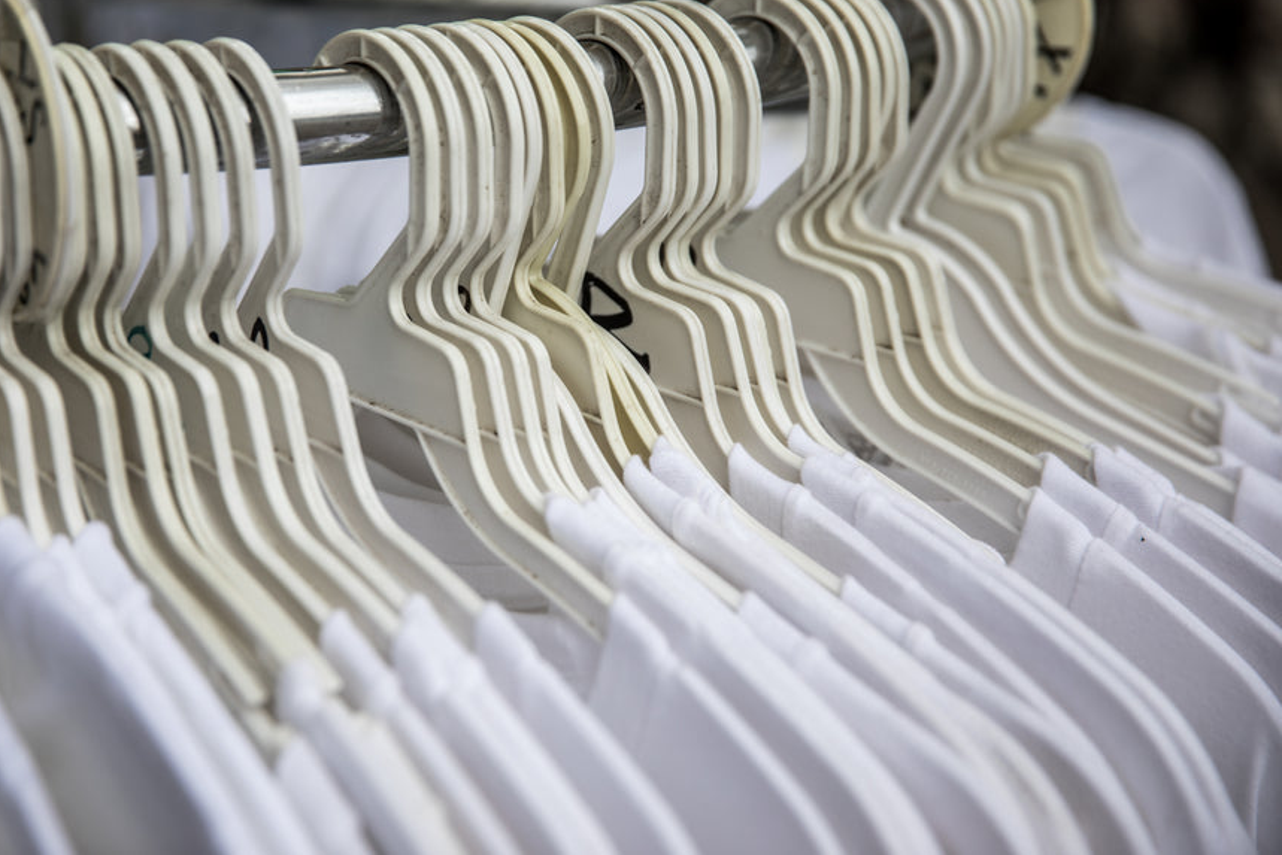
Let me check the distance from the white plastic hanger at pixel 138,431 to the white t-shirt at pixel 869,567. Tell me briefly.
approx 23.1 centimetres
